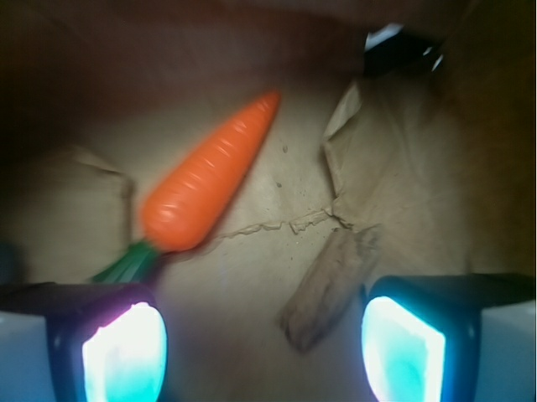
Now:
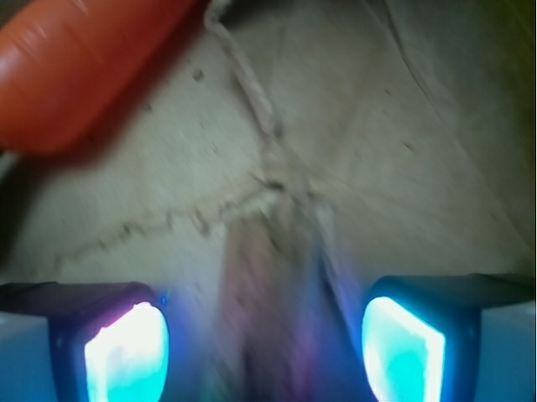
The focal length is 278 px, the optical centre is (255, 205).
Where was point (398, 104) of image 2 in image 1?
[399, 183]
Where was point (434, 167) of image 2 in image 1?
[411, 219]
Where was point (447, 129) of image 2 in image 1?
[423, 199]
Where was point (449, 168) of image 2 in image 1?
[419, 220]
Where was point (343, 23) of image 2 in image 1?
[380, 133]
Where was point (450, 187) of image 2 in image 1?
[418, 230]
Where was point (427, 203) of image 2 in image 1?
[404, 236]
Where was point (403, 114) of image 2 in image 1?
[401, 188]
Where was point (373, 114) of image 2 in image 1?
[386, 187]
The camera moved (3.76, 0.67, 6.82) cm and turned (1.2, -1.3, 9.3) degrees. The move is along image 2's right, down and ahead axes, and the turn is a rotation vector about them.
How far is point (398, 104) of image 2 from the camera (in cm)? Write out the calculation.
Same point in image 1: (399, 183)
Lens distortion: small
Corrected for the turn = (399, 183) rotated by (-1.2, 1.3, -9.3) degrees = (402, 165)
Parallax in y = 165 - 104 = 61 px
Pixels from centre = 165 - 205 = -40 px
Depth = (focal length * move down - pixels from centre * move ahead) / parallax = (278 * 0.67 - (-40) * 6.82) / 61 = (186.26 - (-272.8)) / 61 = 459.06 / 61 = 7.5 cm
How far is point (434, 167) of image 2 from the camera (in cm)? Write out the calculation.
Same point in image 1: (411, 219)
Lens distortion: too large to triangulate
Estimated depth: about 7.1 cm
